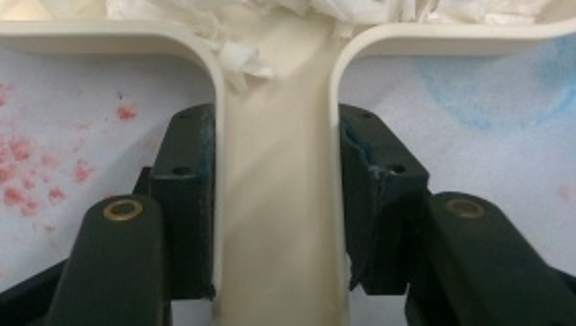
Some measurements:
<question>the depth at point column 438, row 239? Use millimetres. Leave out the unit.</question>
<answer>68</answer>
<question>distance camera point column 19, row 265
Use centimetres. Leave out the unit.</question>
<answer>10.1</answer>
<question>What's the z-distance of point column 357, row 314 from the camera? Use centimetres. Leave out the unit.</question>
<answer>10.3</answer>
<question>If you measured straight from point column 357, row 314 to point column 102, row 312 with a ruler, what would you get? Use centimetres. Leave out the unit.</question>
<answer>6.9</answer>
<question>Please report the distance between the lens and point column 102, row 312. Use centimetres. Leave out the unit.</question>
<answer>4.8</answer>
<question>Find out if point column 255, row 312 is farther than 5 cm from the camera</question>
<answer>yes</answer>
